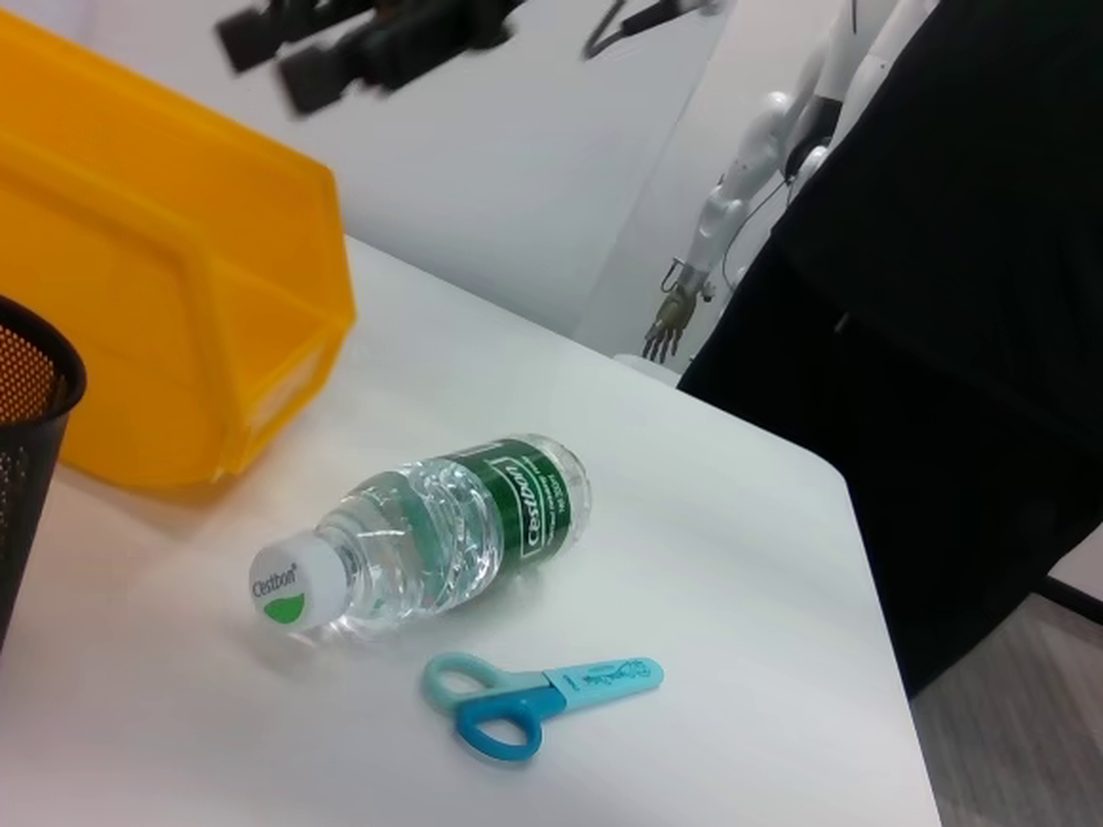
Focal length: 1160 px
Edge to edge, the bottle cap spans 3.2 cm.
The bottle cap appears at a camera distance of 39.0 cm.
